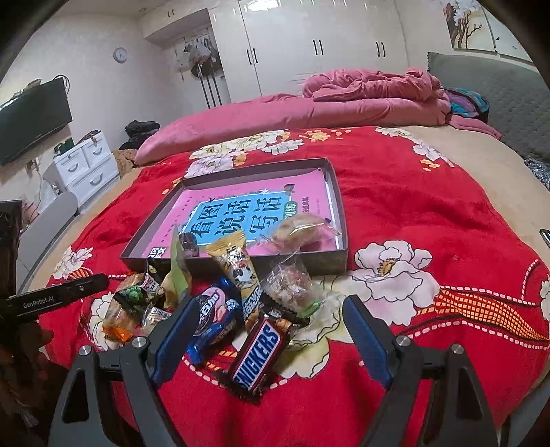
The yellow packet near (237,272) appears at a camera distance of 0.17 m.
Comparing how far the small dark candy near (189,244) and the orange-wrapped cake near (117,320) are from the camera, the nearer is the orange-wrapped cake.
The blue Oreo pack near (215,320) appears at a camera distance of 0.17 m.
